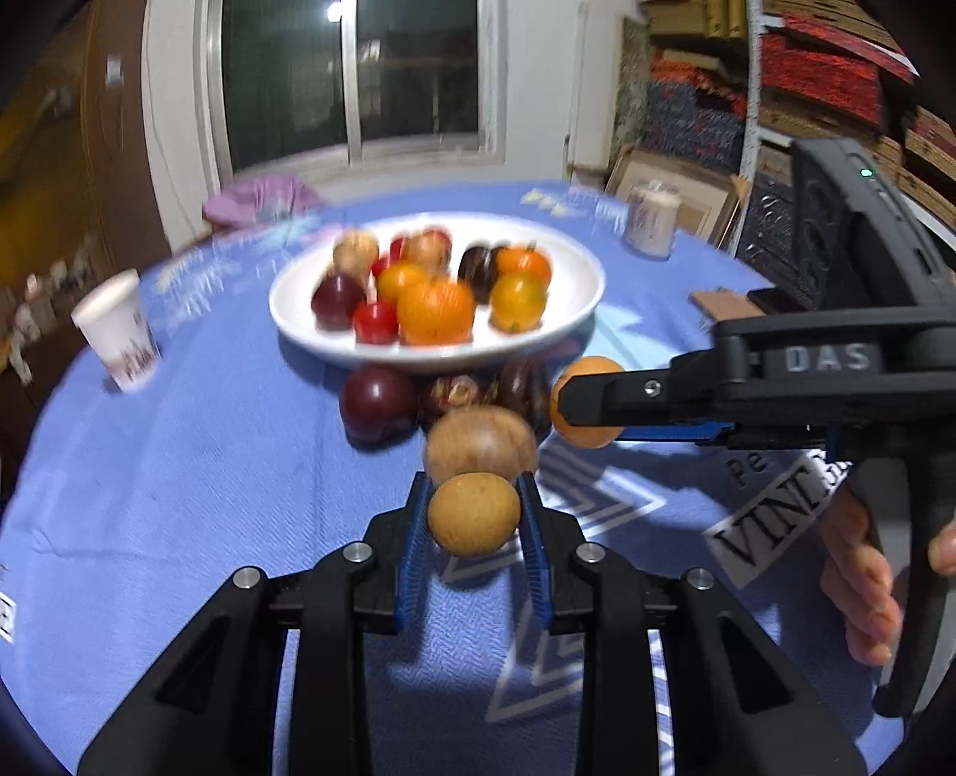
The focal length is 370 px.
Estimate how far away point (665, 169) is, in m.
1.08
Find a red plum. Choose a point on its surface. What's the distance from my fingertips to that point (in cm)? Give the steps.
Where the fingertips would meet: pixel (471, 489), depth ≈ 13.1 cm
Red plum: pixel (377, 401), depth ≈ 16.8 cm
Forward = object depth - fingertip depth = 16.8 - 13.1 = 3.7 cm
Right of the fingertips ≈ -4.4 cm
Down from the fingertips ≈ -3.1 cm
Distance = √(forward² + right² + down²) = √(3.7² + (-4.4)² + (-3.1)²) = 6.5 cm
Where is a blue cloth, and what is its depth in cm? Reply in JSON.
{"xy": [179, 478], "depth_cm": 15.8}
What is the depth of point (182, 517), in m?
0.14
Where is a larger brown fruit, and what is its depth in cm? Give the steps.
Location: (481, 441)
Edge pixels: (425, 446), (536, 442)
Apparent size = √((536 - 425)² + (446 - 442)²) = 111 px
Physical size ≈ 4.3 cm
Distance = focal length · physical size / apparent size = 370 · 4.3 / 111 = 14.3 cm
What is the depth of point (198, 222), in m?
0.99
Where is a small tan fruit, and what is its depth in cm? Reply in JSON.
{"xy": [473, 513], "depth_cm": 10.1}
